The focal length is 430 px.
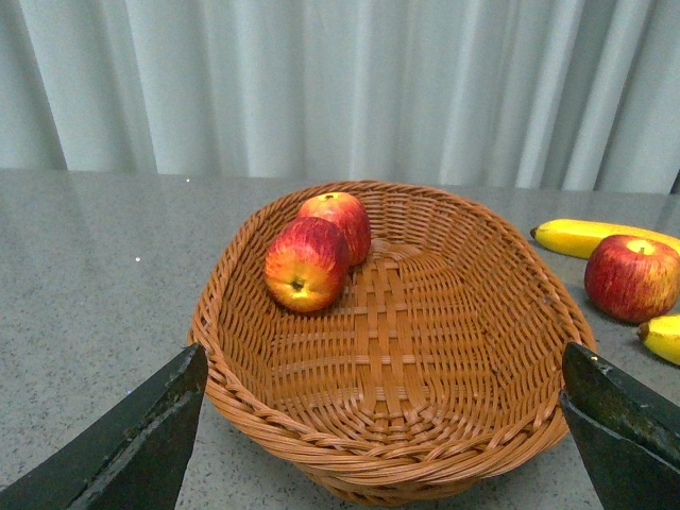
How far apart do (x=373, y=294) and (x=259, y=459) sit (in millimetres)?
167

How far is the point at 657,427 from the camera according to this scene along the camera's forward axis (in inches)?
2.82

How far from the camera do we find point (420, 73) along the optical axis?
0.60 meters

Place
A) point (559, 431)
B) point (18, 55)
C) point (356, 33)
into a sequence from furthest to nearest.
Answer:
1. point (18, 55)
2. point (356, 33)
3. point (559, 431)

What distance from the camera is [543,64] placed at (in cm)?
56.5

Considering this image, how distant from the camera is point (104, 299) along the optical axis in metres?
0.37

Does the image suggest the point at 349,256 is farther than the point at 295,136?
No

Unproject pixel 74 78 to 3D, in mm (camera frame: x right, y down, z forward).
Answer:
(-378, -262, 599)

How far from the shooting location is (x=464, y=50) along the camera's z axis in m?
0.56

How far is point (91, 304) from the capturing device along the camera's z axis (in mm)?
361

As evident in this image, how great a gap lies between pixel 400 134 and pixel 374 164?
59 millimetres

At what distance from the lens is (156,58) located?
577 millimetres

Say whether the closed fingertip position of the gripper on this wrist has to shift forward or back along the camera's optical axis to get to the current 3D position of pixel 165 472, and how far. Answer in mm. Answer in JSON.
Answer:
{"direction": "back", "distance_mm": 21}

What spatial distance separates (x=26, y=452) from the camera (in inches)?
9.41

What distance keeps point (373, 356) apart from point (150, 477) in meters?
0.23

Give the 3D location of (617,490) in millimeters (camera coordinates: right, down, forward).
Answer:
(54, 44, 81)

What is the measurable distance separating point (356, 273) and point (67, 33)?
0.54m

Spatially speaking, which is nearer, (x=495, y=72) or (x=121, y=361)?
(x=121, y=361)

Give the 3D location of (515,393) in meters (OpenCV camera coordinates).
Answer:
(0.104, 0.078, 0.250)

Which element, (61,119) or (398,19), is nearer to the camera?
(398,19)

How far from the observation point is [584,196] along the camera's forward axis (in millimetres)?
618

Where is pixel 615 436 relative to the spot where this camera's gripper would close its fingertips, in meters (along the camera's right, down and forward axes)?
(0.044, 0.012, -0.021)

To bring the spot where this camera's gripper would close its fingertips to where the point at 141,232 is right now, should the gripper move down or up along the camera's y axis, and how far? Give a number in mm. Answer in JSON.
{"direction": "up", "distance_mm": 55}

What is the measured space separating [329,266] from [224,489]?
153mm

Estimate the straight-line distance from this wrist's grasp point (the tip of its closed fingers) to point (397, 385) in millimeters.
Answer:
180

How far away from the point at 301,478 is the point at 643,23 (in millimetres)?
648

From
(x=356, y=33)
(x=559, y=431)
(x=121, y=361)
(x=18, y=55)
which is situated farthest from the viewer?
(x=18, y=55)
